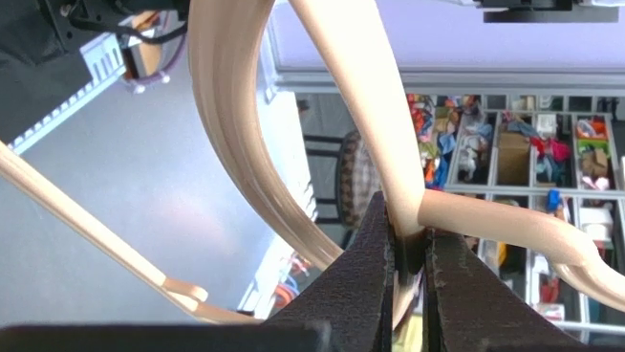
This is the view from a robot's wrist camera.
Q: If I'm looking through this camera, how far away is the spot at pixel (455, 77)?
1. 304.4 cm 2. 161.3 cm 3. 85.5 cm 4. 45.3 cm
A: 3. 85.5 cm
Q: Looking at this photo, what's the depth of the spot at pixel (211, 232)?
1. 132.4 cm 2. 48.1 cm 3. 219.8 cm 4. 79.8 cm
A: 4. 79.8 cm
Q: Can you measure the spot at pixel (509, 72) to the spot at pixel (569, 165)?
1. 130.3 cm 2. 503.7 cm 3. 256.2 cm 4. 66.3 cm
A: 2. 503.7 cm
Q: Which is nearer to us in this shot, the spot at pixel (509, 72) or the spot at pixel (569, 165)?
1. the spot at pixel (569, 165) 2. the spot at pixel (509, 72)
A: 2. the spot at pixel (509, 72)
Q: distance from camera to the spot at pixel (43, 130)?
1. 32.9 cm 2. 53.2 cm
A: 2. 53.2 cm
Q: So how far away from us is the spot at pixel (98, 131) in this picture?
1. 161.6 cm 2. 36.1 cm 3. 59.5 cm 4. 98.0 cm
A: 3. 59.5 cm
Q: What is the distance between the camera and the spot at pixel (93, 295)?
1. 91.5 cm 2. 26.2 cm 3. 39.8 cm 4. 60.3 cm
A: 4. 60.3 cm
Q: Please compute the straight-line distance between the spot at pixel (43, 130) and the spot at pixel (98, 131).
1. 6.7 cm 2. 13.4 cm 3. 26.9 cm 4. 54.0 cm
A: 1. 6.7 cm
